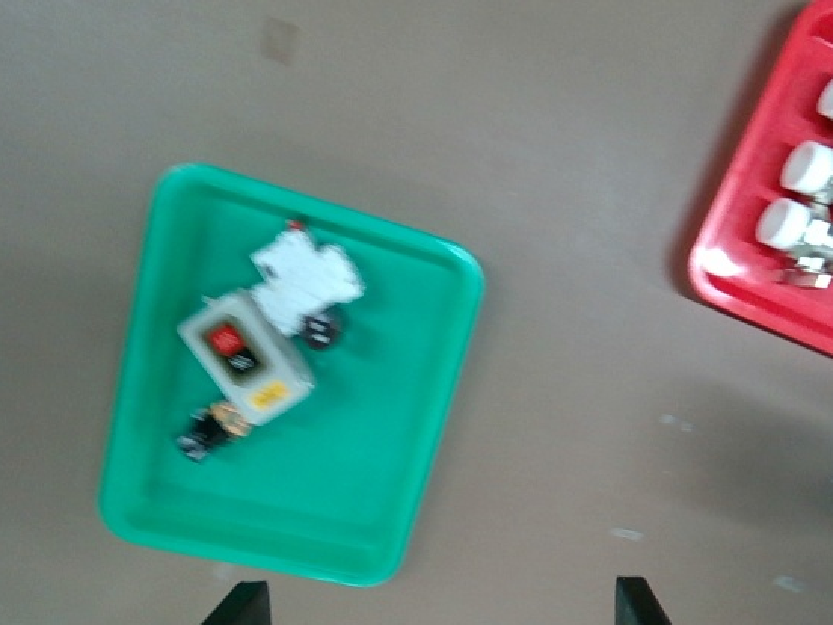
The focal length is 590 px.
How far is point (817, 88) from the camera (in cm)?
49.5
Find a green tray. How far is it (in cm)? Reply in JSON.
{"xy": [373, 453], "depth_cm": 54.3}
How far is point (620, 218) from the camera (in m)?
0.513
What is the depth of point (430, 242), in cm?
47.9
